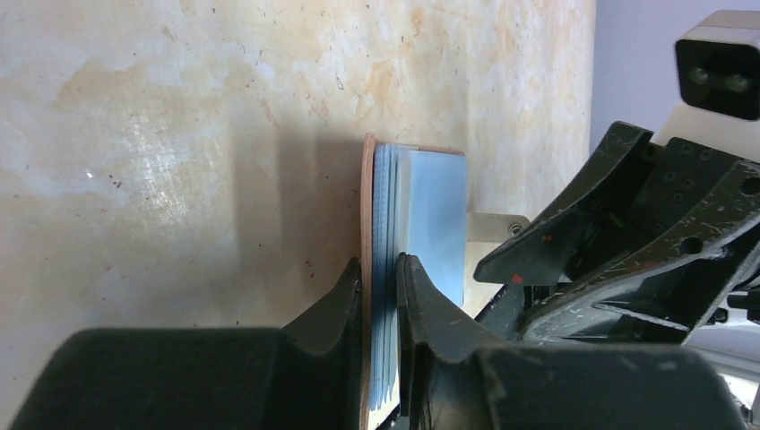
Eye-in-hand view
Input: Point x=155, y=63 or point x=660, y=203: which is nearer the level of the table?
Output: Point x=155, y=63.
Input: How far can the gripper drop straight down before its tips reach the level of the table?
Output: 3.0 centimeters.
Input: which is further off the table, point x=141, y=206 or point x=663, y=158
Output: Point x=663, y=158.
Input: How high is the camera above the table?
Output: 11.6 centimeters.
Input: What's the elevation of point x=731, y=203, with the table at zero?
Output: 13.7 centimeters.
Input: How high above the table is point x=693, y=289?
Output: 12.8 centimeters.
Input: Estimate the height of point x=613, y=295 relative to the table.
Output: 9.9 centimeters.
